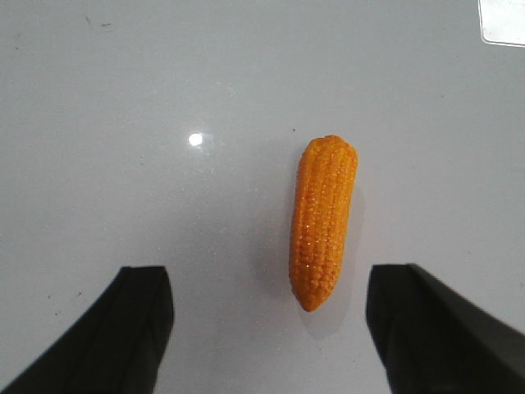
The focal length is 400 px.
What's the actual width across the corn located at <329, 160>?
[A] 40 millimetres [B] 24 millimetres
[A] 40 millimetres
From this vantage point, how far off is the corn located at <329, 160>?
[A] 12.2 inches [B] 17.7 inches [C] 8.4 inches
[A] 12.2 inches
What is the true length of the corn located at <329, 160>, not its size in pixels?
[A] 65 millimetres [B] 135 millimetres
[B] 135 millimetres
